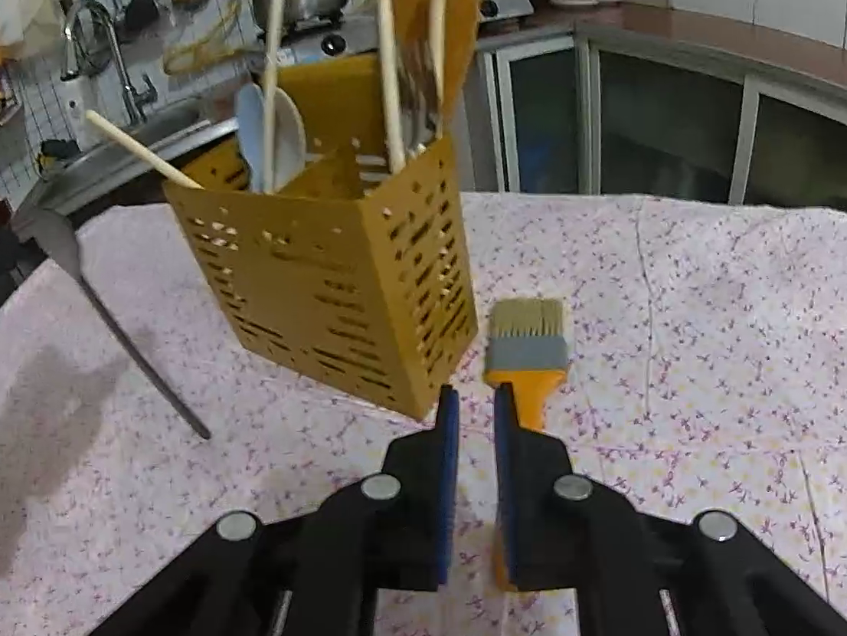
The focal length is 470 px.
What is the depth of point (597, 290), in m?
0.30
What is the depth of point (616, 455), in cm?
20.6
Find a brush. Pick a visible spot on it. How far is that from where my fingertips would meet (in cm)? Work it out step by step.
Where the fingertips would meet: at (477, 403), depth ≈ 12.9 cm
Brush: at (529, 349), depth ≈ 25.7 cm
Ahead = object depth - fingertip depth = 25.7 - 12.9 = 12.8 cm
Right of the fingertips ≈ 3.0 cm
Down from the fingertips ≈ 0.6 cm
Distance = sqrt(ahead^2 + right^2 + down^2) = sqrt(12.8^2 + 3.0^2 + 0.6^2) = 13.2 cm
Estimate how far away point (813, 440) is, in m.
0.18
